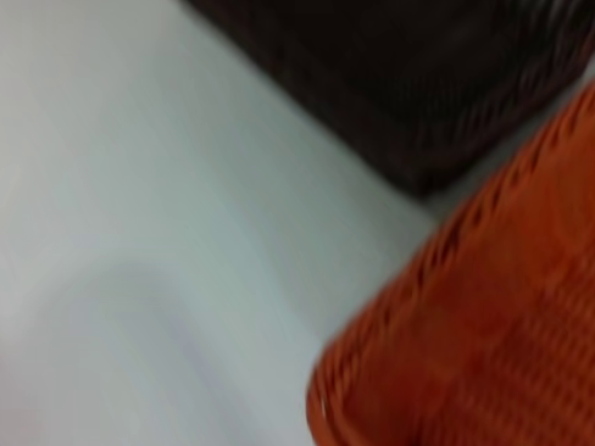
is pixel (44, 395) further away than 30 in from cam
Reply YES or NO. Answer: NO
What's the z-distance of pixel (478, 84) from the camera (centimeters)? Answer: 44.1 cm
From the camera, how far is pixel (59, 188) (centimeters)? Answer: 44.3 cm
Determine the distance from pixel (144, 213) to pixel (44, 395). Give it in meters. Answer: 0.109 m
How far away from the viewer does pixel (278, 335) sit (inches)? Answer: 15.1 in
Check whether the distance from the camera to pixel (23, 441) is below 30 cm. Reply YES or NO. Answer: NO
